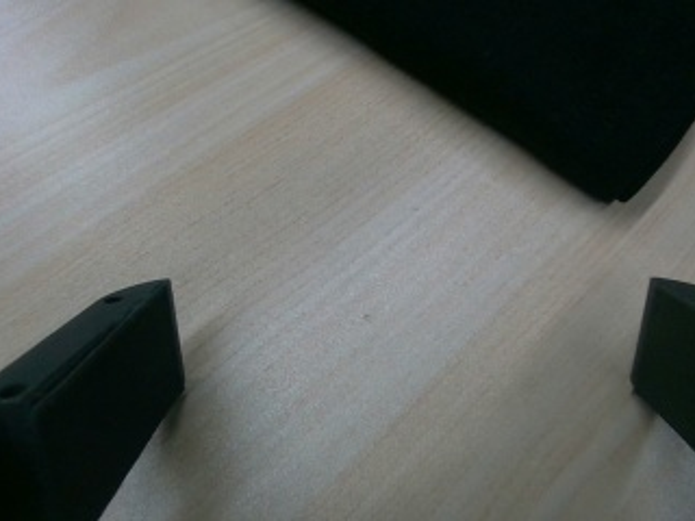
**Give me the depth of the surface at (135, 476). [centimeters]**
roughly 9 cm

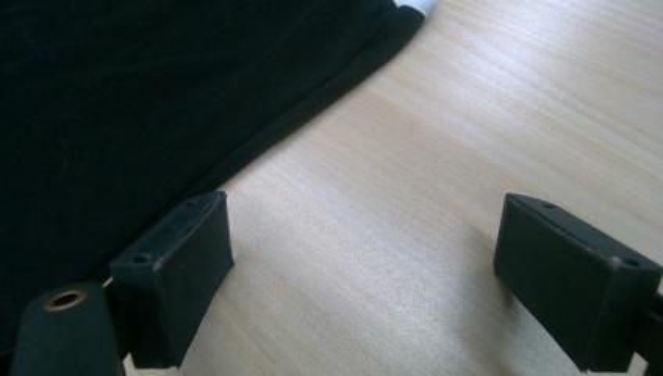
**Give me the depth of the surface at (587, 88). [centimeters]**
roughly 14 cm

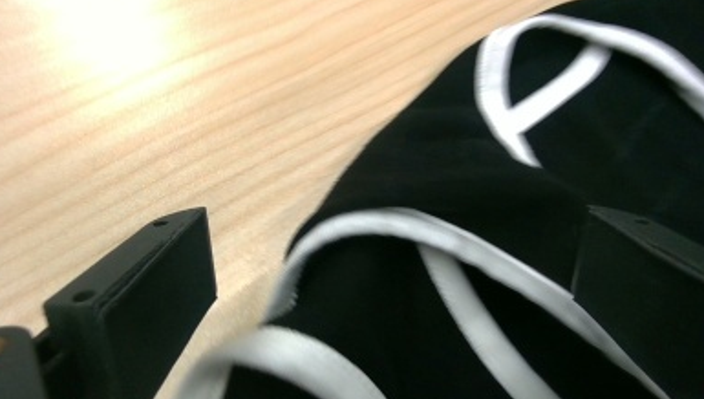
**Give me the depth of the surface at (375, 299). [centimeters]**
roughly 10 cm

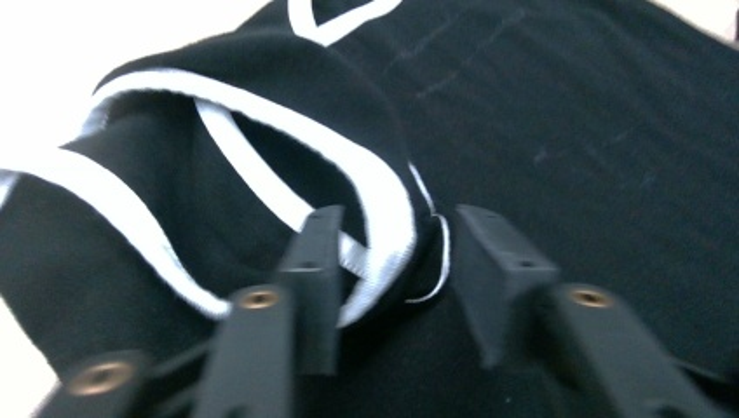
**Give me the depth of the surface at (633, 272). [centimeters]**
roughly 15 cm

